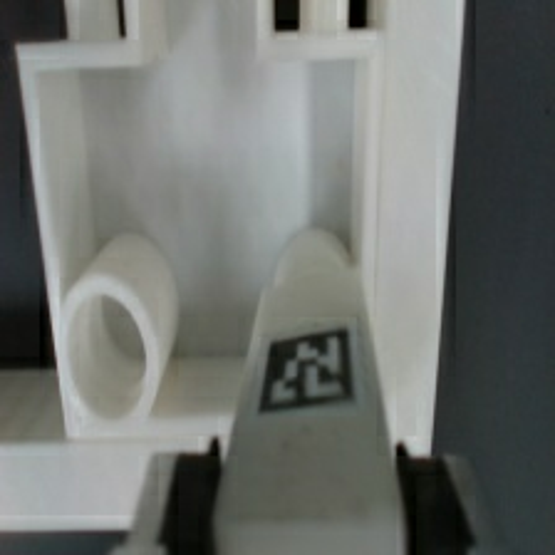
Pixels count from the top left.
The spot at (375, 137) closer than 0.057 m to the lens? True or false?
false
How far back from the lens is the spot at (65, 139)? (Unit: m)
0.131
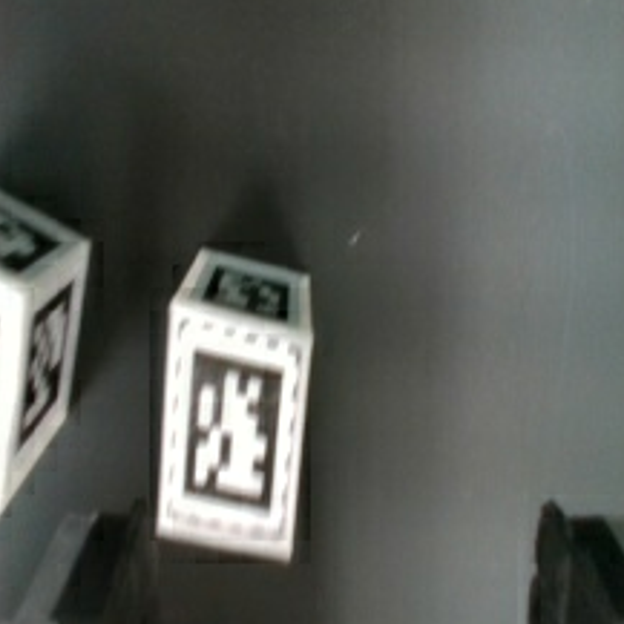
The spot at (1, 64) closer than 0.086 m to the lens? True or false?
false
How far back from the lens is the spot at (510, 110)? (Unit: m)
0.124
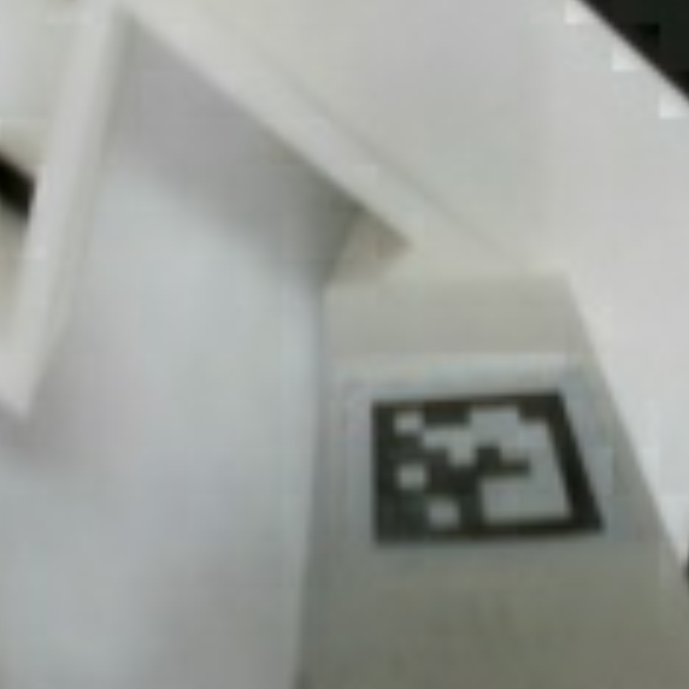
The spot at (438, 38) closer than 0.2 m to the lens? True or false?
true
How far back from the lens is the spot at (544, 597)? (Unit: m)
0.070
